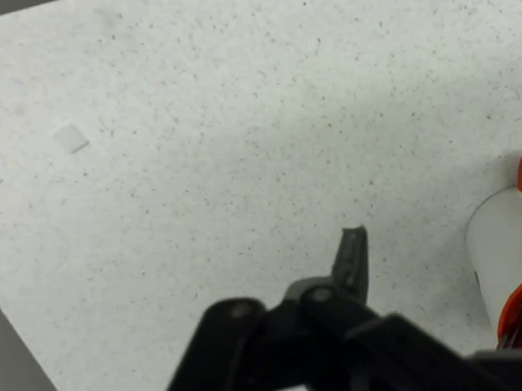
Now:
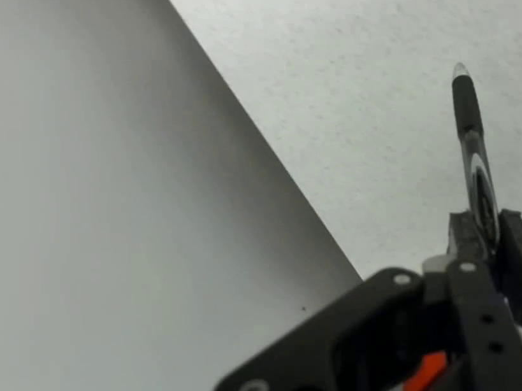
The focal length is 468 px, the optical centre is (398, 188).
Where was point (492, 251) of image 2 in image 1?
on the gripper
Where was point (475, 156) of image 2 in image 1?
moved
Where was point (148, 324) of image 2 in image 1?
out of view
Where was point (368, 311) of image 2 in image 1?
on the gripper
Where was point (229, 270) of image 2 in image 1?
out of view
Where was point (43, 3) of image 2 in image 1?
out of view
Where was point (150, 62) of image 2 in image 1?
out of view
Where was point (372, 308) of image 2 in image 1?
on the gripper
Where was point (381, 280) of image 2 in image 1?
on the gripper
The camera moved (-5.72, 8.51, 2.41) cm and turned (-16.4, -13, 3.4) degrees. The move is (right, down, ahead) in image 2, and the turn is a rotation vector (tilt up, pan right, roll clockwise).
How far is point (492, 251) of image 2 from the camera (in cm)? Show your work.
Match in image 1: it moves with the camera, so can't triangulate
Estimated depth ≈ 16.4 cm
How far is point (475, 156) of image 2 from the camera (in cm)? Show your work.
Match in image 1: it moved, so can't triangulate
Estimated depth ≈ 17.1 cm
